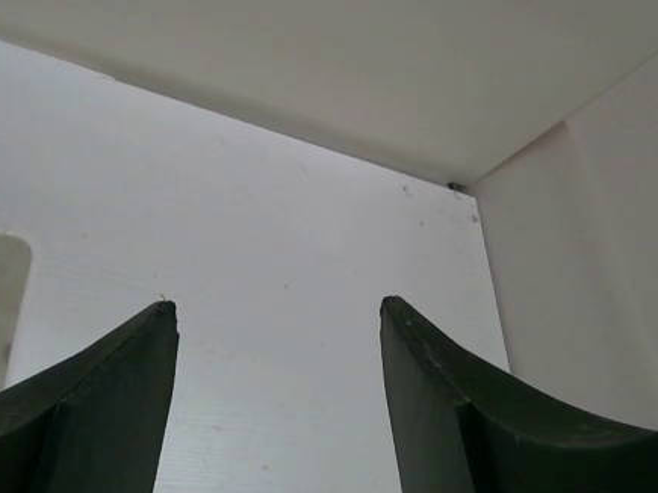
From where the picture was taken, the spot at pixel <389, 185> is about 66.0 centimetres away.
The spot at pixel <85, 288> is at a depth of 43.0 centimetres.
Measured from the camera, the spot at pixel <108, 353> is 10.4 centimetres away.
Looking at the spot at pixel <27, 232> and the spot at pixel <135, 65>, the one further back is the spot at pixel <135, 65>.
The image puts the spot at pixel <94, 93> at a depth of 50.8 centimetres.
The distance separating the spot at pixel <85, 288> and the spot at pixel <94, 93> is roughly 18.4 centimetres.
